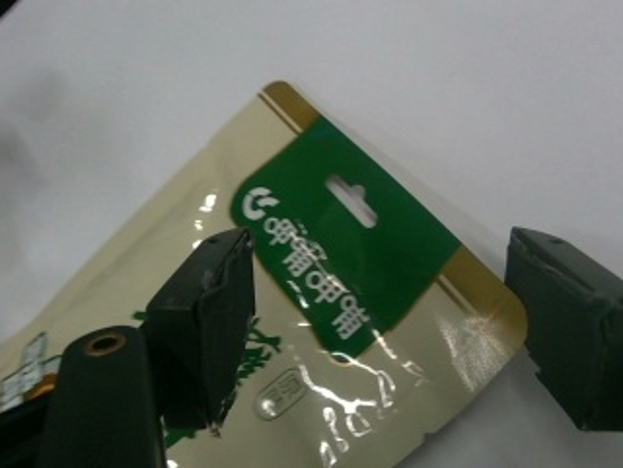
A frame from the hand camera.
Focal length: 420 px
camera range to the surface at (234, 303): 88 millimetres.
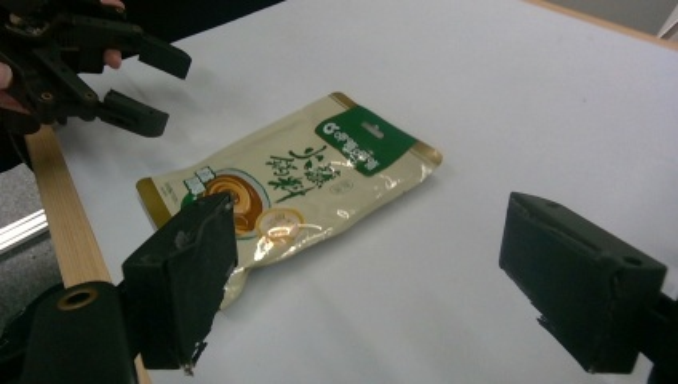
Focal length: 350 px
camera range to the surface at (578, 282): 68 millimetres.
